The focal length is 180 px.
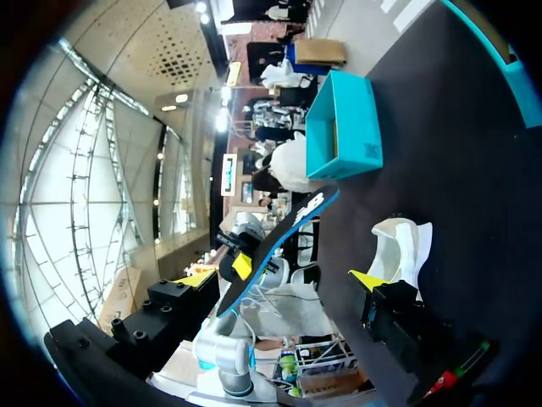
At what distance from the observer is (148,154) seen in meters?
4.550

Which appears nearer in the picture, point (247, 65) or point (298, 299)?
point (298, 299)

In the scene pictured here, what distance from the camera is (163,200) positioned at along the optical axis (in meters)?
5.224

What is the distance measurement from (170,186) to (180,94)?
3427 millimetres

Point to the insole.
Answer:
(288,227)

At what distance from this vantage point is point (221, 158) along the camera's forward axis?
6496 mm

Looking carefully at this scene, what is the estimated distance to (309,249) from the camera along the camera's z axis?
1.558 m

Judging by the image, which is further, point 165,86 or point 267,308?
point 165,86

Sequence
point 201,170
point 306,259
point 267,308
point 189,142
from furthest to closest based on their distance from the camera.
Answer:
point 201,170 → point 189,142 → point 306,259 → point 267,308

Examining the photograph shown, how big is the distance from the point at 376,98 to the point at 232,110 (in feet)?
20.883

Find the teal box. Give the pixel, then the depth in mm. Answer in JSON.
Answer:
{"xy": [343, 127], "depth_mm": 407}

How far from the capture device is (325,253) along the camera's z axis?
89.2 centimetres

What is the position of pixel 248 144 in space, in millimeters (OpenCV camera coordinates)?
(-1284, -2391, 6280)

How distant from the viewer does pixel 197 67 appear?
4.180 m

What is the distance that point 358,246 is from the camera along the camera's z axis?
1.842ft

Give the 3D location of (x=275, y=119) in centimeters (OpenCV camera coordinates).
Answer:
(-19.7, -241.1, 438.3)

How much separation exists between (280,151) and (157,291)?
1.315 m

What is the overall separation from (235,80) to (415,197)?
6.282 m

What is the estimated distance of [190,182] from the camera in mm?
6269
